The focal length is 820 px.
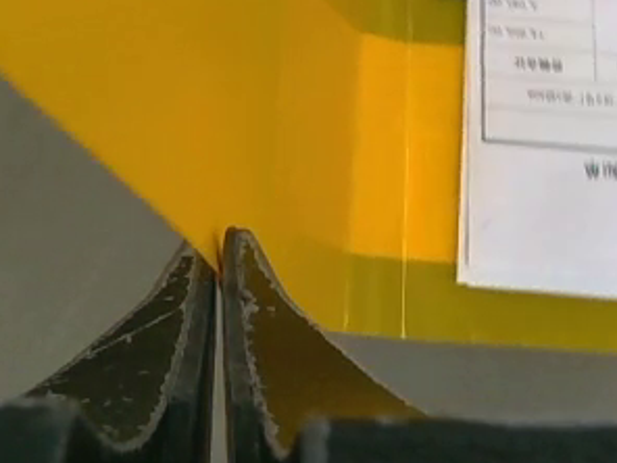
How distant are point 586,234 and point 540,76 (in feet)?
0.170

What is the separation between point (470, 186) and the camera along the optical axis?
0.256 m

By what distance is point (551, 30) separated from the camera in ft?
0.872

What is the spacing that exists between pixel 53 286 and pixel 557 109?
16.6 cm

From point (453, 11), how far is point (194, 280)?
7.17 inches

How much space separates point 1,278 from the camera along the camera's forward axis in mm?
247

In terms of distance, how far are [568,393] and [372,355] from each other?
57mm

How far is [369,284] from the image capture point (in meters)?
0.252

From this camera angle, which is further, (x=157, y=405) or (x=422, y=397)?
(x=422, y=397)

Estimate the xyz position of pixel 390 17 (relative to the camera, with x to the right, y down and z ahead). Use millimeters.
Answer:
(27, -71, 267)

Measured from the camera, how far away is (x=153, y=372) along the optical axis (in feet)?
0.280

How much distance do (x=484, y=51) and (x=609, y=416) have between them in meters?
0.115

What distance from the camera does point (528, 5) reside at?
10.52 inches

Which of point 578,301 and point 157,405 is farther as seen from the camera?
point 578,301

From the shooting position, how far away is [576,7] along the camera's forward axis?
10.53 inches

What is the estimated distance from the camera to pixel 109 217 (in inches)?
9.94

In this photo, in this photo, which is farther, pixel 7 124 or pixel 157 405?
pixel 7 124

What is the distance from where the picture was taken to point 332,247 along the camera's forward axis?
25.2cm

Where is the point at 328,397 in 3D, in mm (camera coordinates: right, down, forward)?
(2, 16, 80)

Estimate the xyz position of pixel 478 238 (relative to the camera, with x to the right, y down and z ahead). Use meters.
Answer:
(0.051, 0.002, 0.253)

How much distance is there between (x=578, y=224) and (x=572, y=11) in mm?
70
